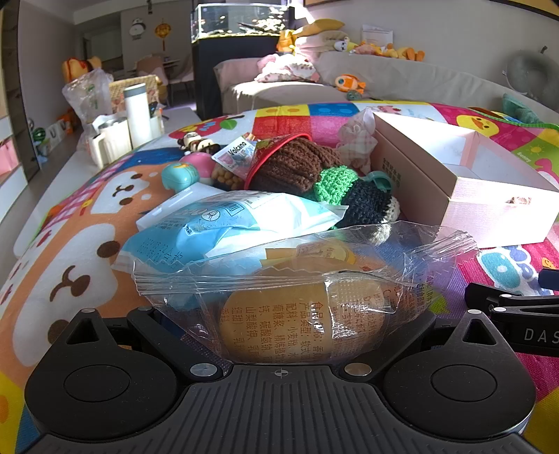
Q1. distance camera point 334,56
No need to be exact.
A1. 152 cm

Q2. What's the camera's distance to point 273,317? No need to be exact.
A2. 9 cm

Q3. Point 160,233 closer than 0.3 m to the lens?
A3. yep

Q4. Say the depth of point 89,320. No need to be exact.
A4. 7 cm

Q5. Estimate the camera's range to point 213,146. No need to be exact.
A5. 31 cm

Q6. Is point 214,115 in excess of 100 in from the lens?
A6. nope

